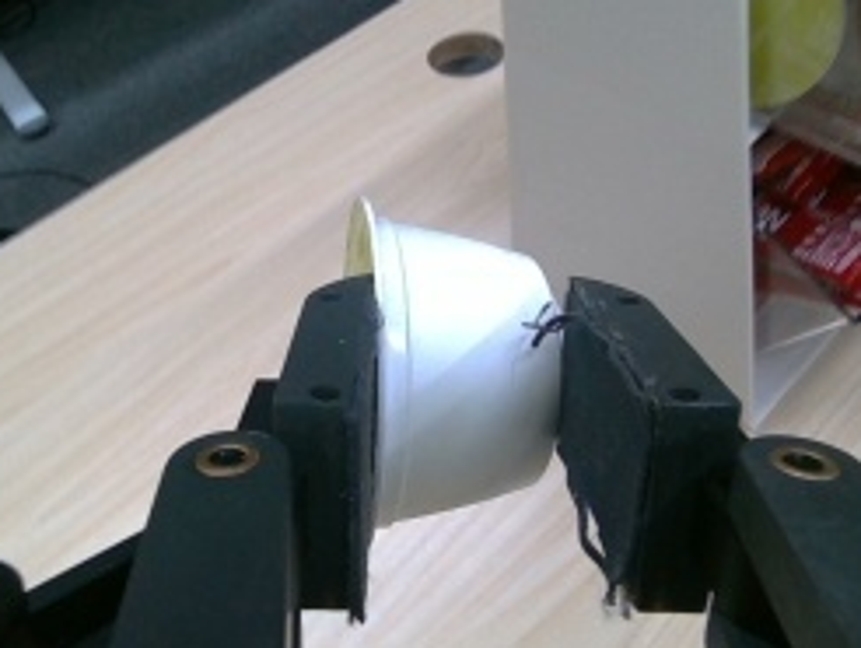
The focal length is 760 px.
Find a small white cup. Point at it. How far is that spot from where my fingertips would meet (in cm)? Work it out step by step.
Where the fingertips would meet: pixel (474, 355), depth ≈ 11.4 cm
Small white cup: pixel (467, 383), depth ≈ 10.0 cm
Ahead = object depth − fingertip depth = 10.0 − 11.4 = -1.4 cm
Right of the fingertips ≈ -0.2 cm
Down from the fingertips ≈ 0.3 cm
Distance = √(ahead² + right² + down²) = √((-1.4)² + (-0.2)² + 0.3²) = 1.4 cm
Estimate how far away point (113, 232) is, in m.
0.43
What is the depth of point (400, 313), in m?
0.10
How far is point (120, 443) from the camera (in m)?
0.34
